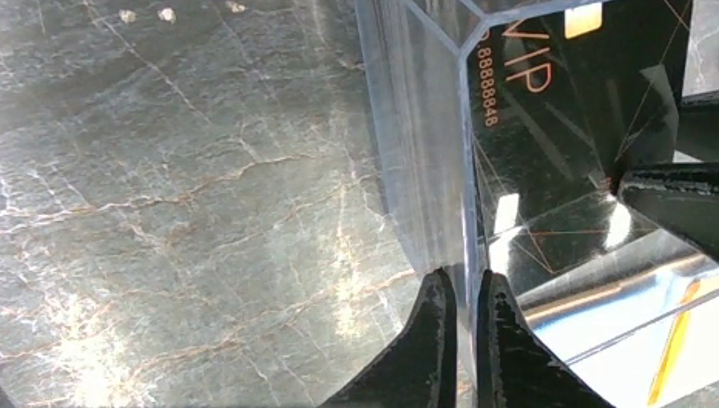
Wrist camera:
point (525,258) depth estimate: 15.0 cm.
camera range to point (13,215): 16.0 cm.
point (119,50) depth from viewpoint: 14.5 cm.
point (520,189) depth (from camera): 13.6 cm.
point (405,68) depth: 13.5 cm.
